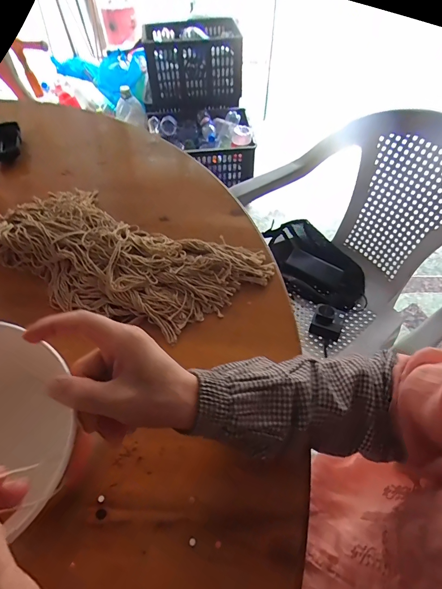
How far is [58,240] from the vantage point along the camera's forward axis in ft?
1.537

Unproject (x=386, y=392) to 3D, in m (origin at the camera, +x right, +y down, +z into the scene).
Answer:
(0.158, 0.094, 0.329)

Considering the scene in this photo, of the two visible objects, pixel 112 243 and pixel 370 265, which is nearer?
pixel 112 243

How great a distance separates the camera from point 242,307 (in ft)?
1.502

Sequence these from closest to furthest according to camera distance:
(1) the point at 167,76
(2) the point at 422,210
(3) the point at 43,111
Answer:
(3) the point at 43,111
(2) the point at 422,210
(1) the point at 167,76

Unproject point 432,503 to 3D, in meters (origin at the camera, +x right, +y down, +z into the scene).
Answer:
(0.170, 0.168, 0.277)

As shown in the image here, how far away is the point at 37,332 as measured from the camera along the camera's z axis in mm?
252

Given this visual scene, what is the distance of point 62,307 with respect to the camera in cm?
45.1

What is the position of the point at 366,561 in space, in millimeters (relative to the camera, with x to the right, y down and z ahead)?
(144, 265, 341)

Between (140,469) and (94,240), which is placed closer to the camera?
(140,469)

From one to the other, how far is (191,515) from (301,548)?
0.343ft

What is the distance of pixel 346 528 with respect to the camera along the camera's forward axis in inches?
15.69

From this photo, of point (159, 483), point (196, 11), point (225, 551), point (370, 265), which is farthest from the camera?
point (196, 11)

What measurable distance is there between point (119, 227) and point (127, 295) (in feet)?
0.368

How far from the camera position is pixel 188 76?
149.4cm

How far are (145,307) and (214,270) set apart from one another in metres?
0.106

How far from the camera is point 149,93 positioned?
1598 mm

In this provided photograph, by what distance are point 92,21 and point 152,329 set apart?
2590mm

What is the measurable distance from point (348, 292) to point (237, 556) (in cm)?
73.3

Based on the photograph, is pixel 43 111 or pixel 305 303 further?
pixel 305 303

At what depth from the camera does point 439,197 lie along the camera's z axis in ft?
2.505

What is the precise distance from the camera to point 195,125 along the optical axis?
5.135ft

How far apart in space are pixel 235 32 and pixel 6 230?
144.8 centimetres
